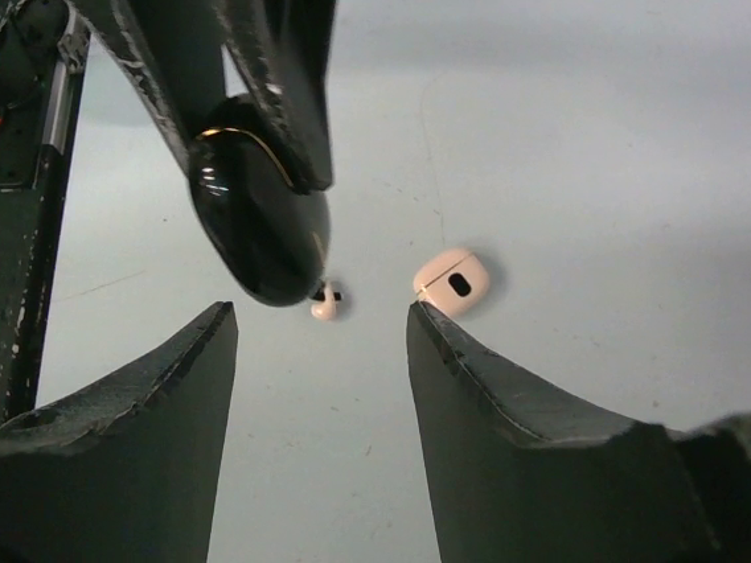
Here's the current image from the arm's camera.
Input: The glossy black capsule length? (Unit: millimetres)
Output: 47 mm
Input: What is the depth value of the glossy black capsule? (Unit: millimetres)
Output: 134 mm
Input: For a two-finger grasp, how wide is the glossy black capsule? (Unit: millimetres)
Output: 23 mm
